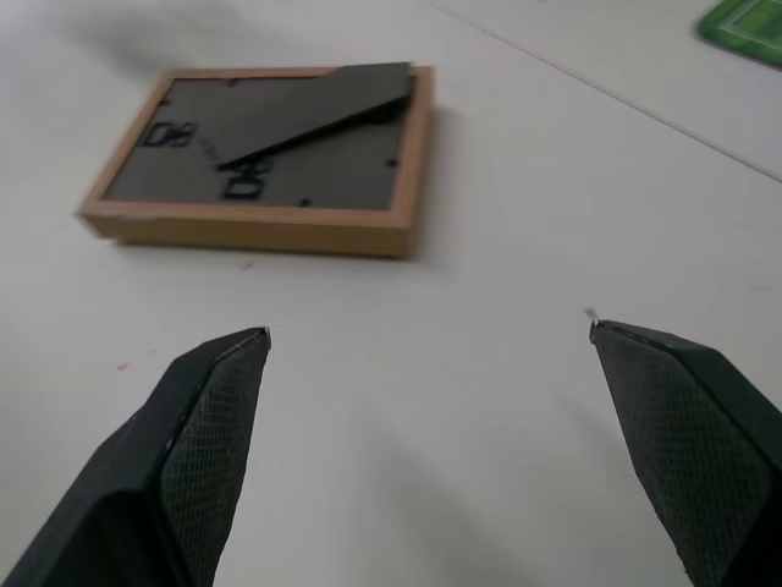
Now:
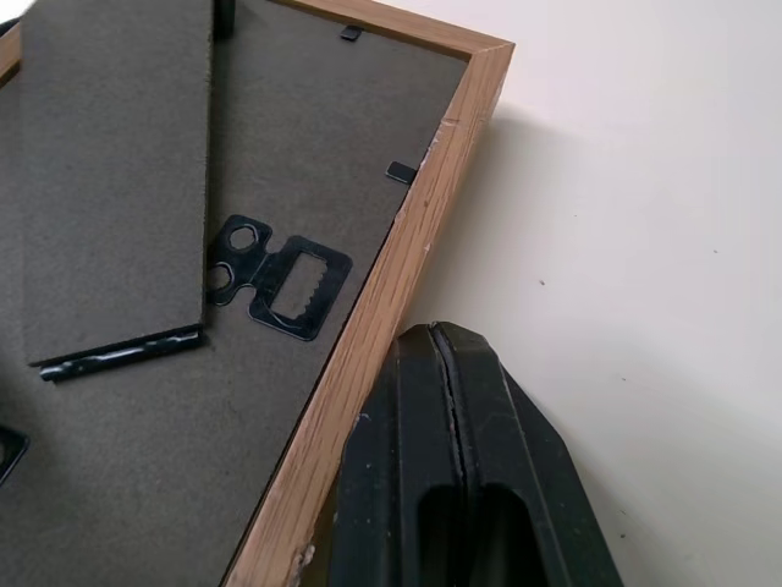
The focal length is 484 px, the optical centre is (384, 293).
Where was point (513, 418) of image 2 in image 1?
on the gripper
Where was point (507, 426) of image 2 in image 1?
on the gripper
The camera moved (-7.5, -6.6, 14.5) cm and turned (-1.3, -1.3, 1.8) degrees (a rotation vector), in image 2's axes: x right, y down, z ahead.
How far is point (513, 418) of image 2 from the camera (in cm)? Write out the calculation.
Match in image 1: it moves with the camera, so can't triangulate
Estimated depth ≈ 6.5 cm
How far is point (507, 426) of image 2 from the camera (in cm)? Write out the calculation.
Match in image 1: it moves with the camera, so can't triangulate
Estimated depth ≈ 6.3 cm
